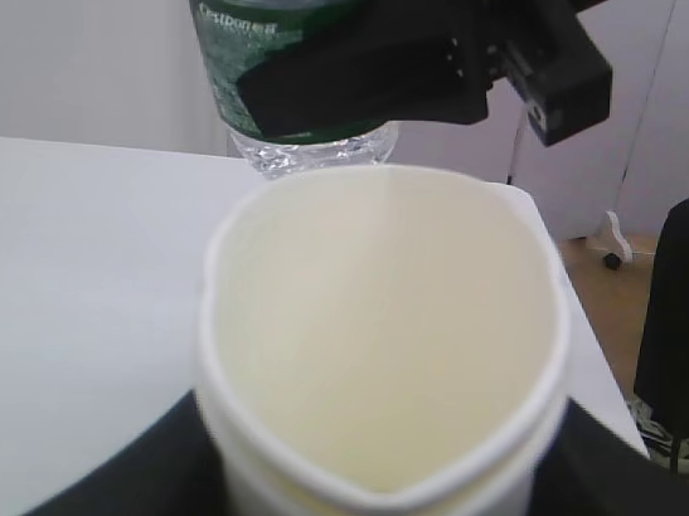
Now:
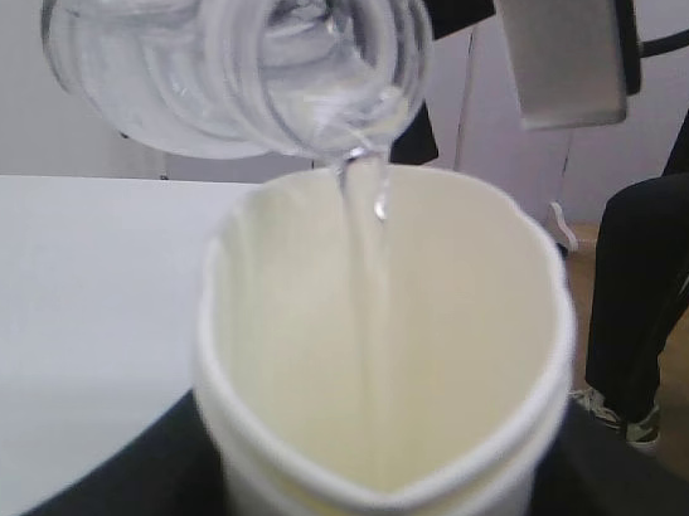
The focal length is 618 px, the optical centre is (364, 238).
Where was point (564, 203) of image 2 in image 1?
[622, 212]
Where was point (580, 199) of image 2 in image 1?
[638, 209]
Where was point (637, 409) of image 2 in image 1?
[687, 425]
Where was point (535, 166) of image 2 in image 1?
[593, 173]
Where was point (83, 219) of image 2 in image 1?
[165, 193]
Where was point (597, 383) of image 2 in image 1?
[646, 395]
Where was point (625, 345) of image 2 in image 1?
[678, 359]
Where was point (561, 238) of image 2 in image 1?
[616, 249]
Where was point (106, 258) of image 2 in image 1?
[186, 229]
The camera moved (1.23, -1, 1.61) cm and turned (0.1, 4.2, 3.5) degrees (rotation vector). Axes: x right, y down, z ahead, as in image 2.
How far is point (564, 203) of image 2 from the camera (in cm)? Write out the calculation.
In image 1: (622, 212)
Lens distortion: small
Without the rotation = (622, 212) rotated by (-0.1, -4.2, -3.5) degrees = (568, 200)
Shift in x = 568 − 564 = 4 px, too small to triangulate
Estimated depth ≈ 203.2 cm
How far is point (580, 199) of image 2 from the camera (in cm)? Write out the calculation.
In image 1: (638, 209)
Lens distortion: small
Without the rotation = (638, 209) rotated by (-0.1, -4.2, -3.5) degrees = (583, 196)
Shift in x = 583 − 580 = 3 px, too small to triangulate
Estimated depth ≈ 203.3 cm
